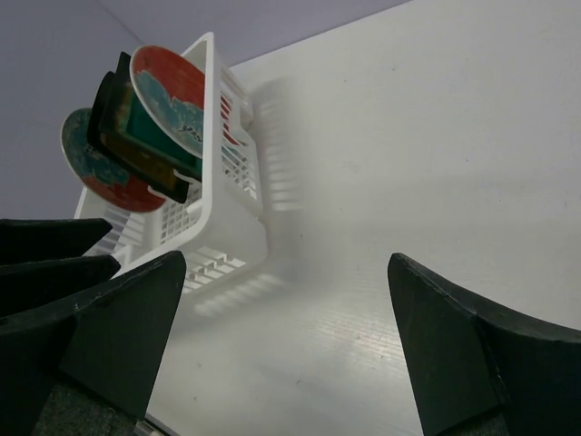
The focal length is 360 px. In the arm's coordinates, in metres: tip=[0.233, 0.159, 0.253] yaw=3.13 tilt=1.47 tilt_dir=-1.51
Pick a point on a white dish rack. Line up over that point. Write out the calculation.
White dish rack: at (216, 229)
Going straight down, the gripper lands at: (450, 358)
Error right in the picture ≈ -0.182 m
Error up in the picture ≈ 0.131 m
Picture right, in the arm's axes = (cos(yaw), sin(yaw)) = (cos(3.13), sin(3.13)) = (-1.000, 0.012)
Picture up, in the arm's axes = (-sin(yaw), cos(yaw)) = (-0.012, -1.000)
Move = error right · picture right + error up · picture up = -0.182 · (-1.000, 0.012) + 0.131 · (-0.012, -1.000) = (0.180, -0.133) m
Goal = tip + move = (0.233, 0.159) + (0.180, -0.133) = (0.413, 0.026) m
Distance to move = √(0.180² + (-0.133)²) = 0.224 m
Lined up already (within 0.02 m)? 0.224 ≥ 0.02, so no
